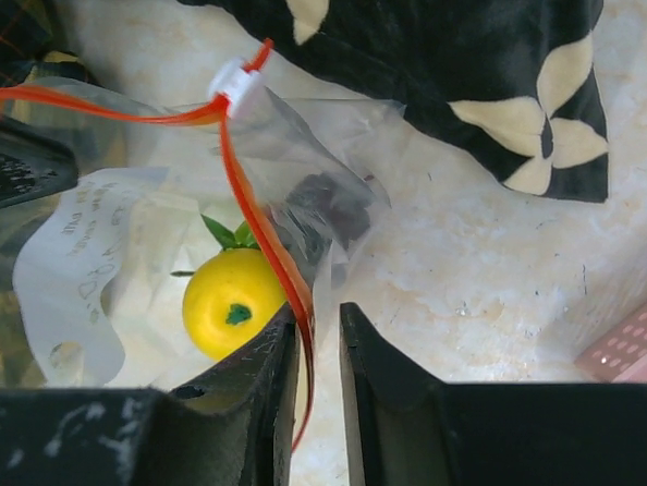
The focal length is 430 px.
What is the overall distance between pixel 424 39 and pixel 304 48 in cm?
9.9

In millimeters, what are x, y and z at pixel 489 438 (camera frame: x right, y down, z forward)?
(12, 15, 31)

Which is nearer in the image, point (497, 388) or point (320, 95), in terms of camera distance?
point (497, 388)

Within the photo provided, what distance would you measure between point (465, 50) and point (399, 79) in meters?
0.06

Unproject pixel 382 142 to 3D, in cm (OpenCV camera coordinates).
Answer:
(5.3, -8.9, 37.9)

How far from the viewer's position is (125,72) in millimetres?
432

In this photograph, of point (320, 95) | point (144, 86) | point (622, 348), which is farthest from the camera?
point (144, 86)

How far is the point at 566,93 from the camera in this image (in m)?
0.30

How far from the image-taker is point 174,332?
413 mm

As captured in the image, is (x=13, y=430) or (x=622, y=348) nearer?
(x=13, y=430)

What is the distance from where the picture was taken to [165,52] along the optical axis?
425 mm

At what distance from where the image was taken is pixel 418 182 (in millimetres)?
373

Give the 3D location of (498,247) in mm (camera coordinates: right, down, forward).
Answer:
(148, 4, 358)

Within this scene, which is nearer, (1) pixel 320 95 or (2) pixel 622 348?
(2) pixel 622 348

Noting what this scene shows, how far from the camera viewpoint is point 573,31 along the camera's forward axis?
10.36 inches

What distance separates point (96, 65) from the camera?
17.30 inches

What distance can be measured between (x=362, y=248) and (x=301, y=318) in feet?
0.82

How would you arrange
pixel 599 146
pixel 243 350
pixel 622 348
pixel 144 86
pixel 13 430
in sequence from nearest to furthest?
pixel 13 430, pixel 243 350, pixel 622 348, pixel 599 146, pixel 144 86

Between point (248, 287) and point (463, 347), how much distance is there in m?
0.20

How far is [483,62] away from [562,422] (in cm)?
27.2

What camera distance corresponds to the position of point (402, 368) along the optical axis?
0.09m

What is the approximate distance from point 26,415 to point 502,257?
36.8 centimetres

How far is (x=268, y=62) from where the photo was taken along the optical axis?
0.40 m
